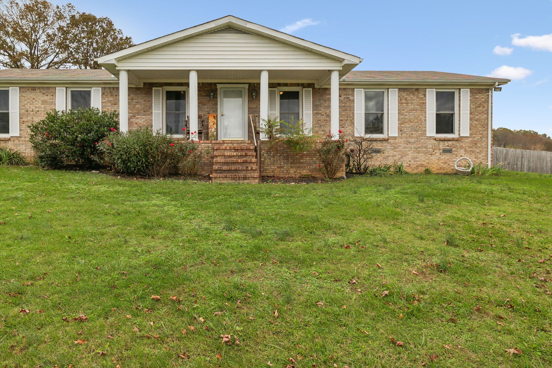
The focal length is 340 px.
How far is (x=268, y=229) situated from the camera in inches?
201

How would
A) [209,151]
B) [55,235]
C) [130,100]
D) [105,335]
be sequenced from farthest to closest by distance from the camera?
[130,100]
[209,151]
[55,235]
[105,335]

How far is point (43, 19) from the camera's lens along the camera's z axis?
2349cm

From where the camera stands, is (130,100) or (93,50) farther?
(93,50)

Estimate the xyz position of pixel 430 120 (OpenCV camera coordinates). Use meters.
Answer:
(5.97, -2.51, 14.01)

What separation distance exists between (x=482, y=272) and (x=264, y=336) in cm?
283

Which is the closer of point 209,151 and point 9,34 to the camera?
point 209,151

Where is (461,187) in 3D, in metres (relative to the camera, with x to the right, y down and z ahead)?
(4.42, 0.06, 8.80)

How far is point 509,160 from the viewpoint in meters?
20.9

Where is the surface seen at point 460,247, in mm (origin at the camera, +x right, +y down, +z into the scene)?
(2439, 844, 4917)

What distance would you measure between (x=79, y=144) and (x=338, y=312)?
407 inches

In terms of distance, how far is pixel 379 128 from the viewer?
1402 centimetres

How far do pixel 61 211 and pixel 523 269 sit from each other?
6.64 m

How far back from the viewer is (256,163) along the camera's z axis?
10586mm

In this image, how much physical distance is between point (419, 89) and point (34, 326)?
14433 mm

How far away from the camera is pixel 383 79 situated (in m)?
13.6

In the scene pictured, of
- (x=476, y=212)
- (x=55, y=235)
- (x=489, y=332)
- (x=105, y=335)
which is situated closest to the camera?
(x=105, y=335)

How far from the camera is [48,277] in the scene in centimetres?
329

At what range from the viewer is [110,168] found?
10.9 m

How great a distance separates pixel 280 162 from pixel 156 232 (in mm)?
6887

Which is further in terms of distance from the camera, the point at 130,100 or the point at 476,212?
the point at 130,100

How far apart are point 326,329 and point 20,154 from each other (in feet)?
45.2

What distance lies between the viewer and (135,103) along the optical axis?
505 inches
